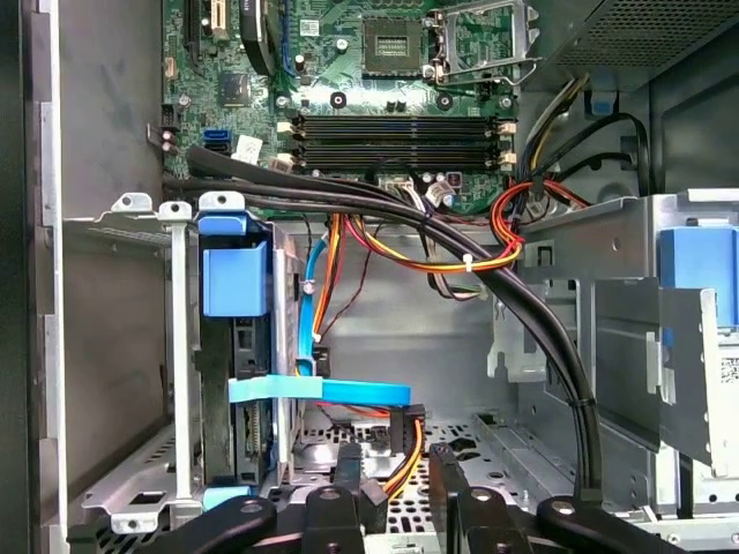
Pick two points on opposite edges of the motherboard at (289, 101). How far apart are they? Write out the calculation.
True size: about 24.4 cm
Endpoints: (164, 98), (515, 108)
Size in pixels = sqrt((515 - 164)^2 + (108 - 98)^2) = 351 px
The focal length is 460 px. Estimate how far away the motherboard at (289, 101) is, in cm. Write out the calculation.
Distance = focal length * true size / size in pixels = 460 * 24.4 / 351 = 32.0 cm
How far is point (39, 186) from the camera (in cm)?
16.2
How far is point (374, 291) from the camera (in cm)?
33.7
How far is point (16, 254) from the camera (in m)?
0.16
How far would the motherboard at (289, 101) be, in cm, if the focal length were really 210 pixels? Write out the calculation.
Distance = focal length * true size / size in pixels = 210 * 24.4 / 351 = 14.6 cm
